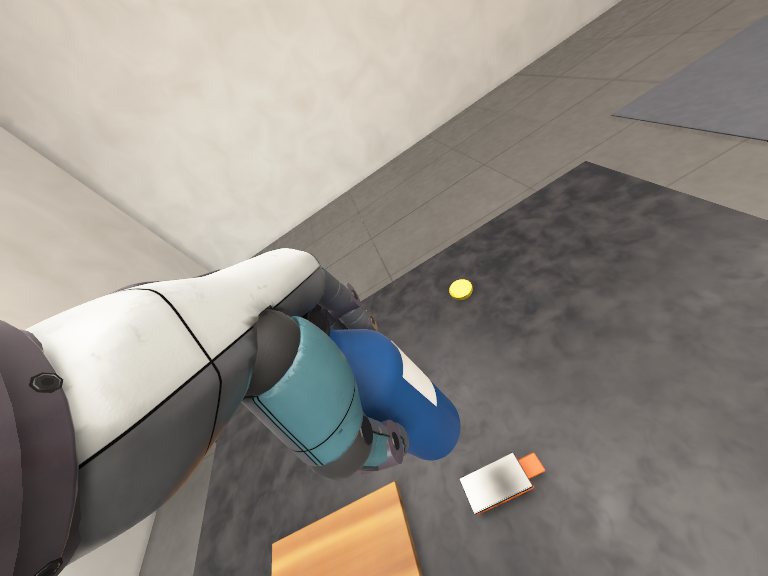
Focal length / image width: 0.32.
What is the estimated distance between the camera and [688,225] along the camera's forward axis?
1.580 ft

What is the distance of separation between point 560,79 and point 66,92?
445.3 cm

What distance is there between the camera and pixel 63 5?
79.84 inches

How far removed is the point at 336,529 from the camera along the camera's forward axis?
44.8 cm

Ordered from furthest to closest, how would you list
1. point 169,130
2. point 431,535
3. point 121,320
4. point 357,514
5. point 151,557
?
point 169,130
point 151,557
point 357,514
point 431,535
point 121,320

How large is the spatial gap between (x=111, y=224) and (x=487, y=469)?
3.760 meters

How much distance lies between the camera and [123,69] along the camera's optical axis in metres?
2.308

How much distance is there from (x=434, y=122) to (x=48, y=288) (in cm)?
386.1

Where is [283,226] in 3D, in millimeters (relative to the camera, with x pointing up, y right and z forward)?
(807, -1319, 3540)

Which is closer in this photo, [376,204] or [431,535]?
[431,535]

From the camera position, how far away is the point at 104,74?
2.296 m

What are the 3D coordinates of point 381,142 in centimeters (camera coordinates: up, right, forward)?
(174.4, -3.0, 323.4)

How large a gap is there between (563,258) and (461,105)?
3451 mm

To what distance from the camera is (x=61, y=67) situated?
220.9cm

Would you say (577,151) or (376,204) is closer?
(577,151)

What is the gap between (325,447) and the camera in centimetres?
10.2

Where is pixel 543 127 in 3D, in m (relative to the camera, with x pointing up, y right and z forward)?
(1.365, 1.357, 2.295)

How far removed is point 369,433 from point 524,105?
3439 millimetres

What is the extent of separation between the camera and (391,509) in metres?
0.428

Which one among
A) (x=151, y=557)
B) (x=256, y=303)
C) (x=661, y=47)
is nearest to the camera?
(x=256, y=303)

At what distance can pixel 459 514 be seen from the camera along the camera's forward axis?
1.296ft

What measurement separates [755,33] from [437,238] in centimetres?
244.5

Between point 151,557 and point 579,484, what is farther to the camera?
point 151,557
